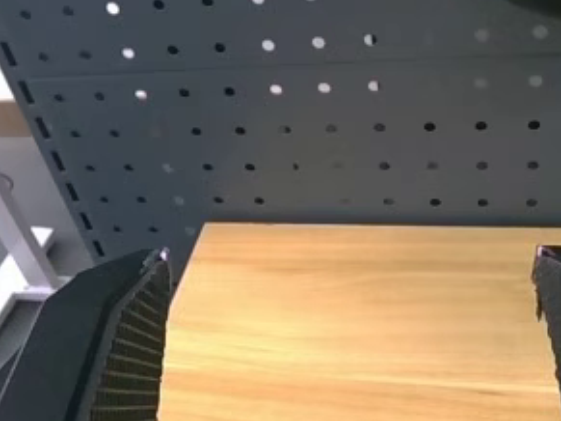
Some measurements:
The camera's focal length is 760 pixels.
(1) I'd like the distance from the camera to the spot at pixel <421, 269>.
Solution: 38.5 cm
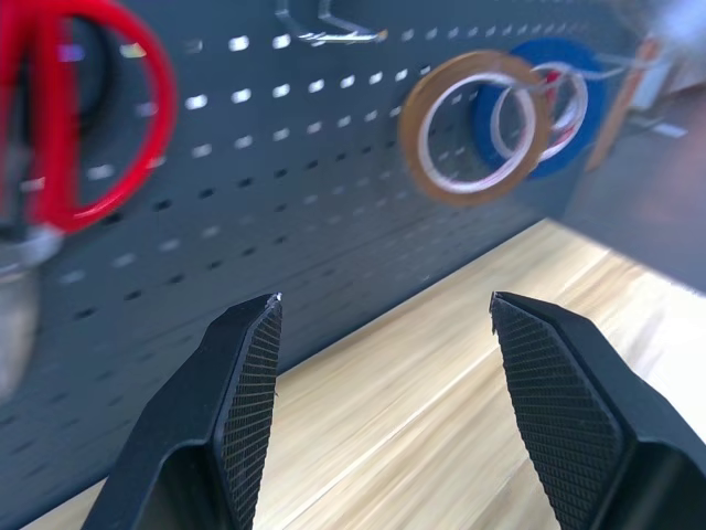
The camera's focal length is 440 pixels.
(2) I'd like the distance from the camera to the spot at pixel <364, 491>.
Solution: 28.7 cm
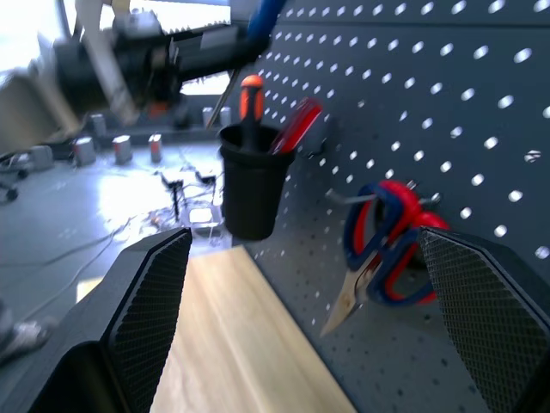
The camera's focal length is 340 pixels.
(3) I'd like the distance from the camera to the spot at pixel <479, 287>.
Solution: 7.7 cm
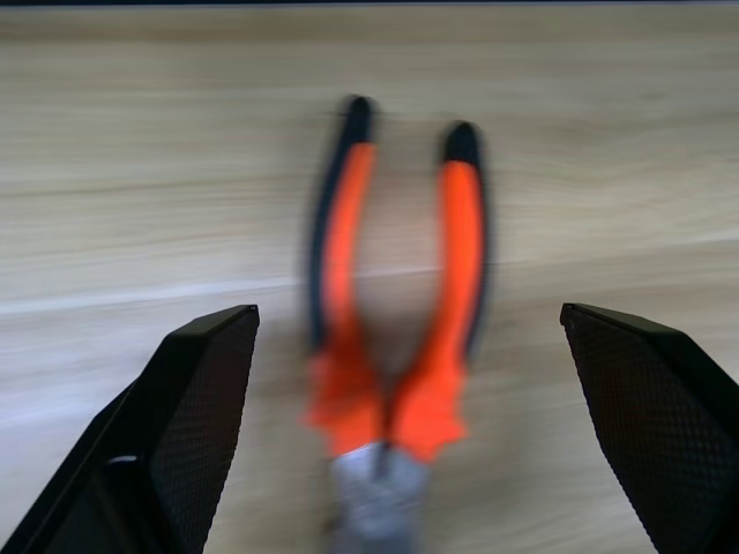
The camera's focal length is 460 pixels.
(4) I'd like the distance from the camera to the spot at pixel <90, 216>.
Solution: 13.5 cm
